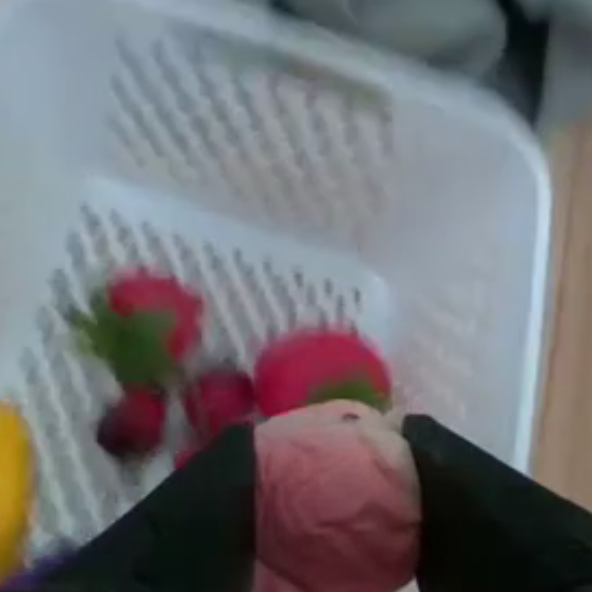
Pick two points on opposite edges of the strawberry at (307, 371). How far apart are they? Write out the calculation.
Real size ≈ 4.2 cm
Opposite edges: (254, 374), (386, 367)
Size in the image = sqrt((386 - 254)^2 + (374 - 367)^2) = 132 px
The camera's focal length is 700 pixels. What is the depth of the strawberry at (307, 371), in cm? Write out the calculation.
Depth = focal length * real size / size in the image = 700 * 4.2 / 132 = 22.3 cm
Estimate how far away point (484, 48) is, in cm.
27.0
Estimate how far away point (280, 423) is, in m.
0.100
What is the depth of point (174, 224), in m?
0.246
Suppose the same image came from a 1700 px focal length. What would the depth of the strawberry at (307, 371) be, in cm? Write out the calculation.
Depth = focal length * real size / size in the image = 1700 * 4.2 / 132 = 54.1 cm
